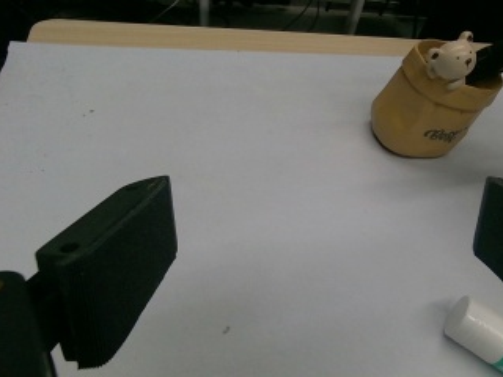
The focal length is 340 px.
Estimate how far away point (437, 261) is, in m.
0.23
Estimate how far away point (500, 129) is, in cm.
37.0
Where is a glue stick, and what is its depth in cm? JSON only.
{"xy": [480, 330], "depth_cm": 18.1}
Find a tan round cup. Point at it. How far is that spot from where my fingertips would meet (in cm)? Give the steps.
Where the fingertips would meet: at (333, 194), depth: about 11.2 cm
Tan round cup: at (425, 113), depth: about 26.9 cm
Ahead = object depth - fingertip depth = 26.9 - 11.2 = 15.7 cm
Right of the fingertips: about 8.6 cm
Down from the fingertips: about -6.1 cm
Straight-line distance = sqrt(ahead^2 + right^2 + down^2) = sqrt(15.7^2 + 8.6^2 + (-6.1)^2) = 18.9 cm
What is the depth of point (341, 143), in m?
0.30
